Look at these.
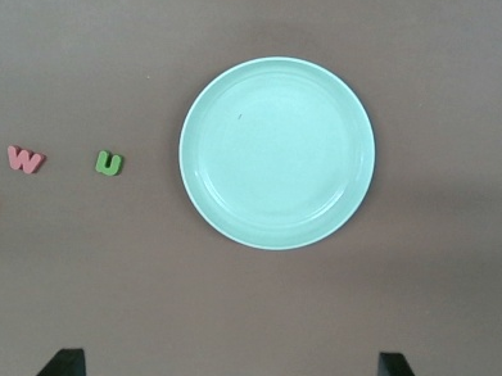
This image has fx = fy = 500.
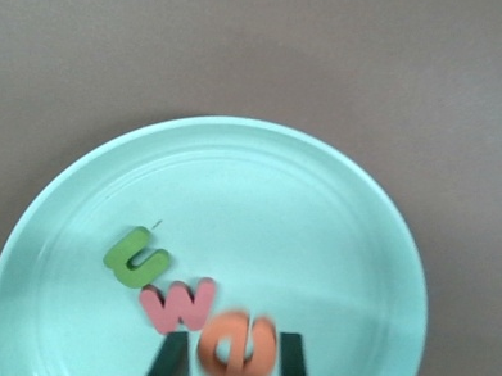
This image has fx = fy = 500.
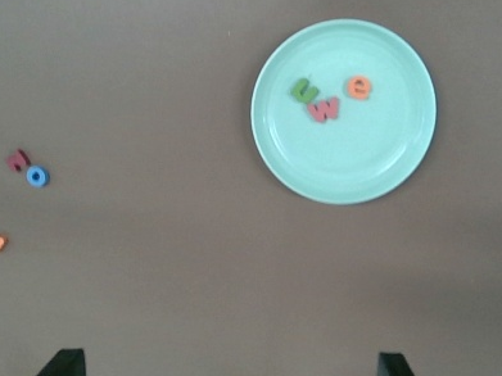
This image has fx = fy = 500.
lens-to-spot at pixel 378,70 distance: 53.5 cm
